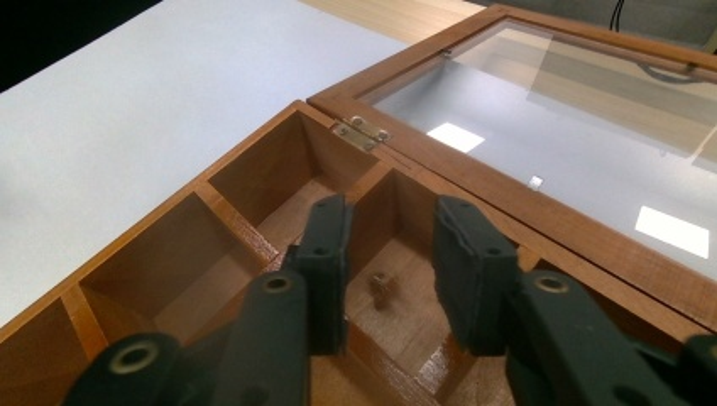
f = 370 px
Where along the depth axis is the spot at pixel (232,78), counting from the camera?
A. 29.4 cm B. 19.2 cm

A

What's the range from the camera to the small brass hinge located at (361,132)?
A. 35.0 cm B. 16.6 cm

B

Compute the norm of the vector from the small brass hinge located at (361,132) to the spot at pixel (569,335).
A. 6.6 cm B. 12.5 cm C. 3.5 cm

B

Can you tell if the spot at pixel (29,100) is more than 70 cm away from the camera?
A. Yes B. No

B

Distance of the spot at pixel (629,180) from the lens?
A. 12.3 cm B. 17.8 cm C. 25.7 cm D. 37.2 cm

B

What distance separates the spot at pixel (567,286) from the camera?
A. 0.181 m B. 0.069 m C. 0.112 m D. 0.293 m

B

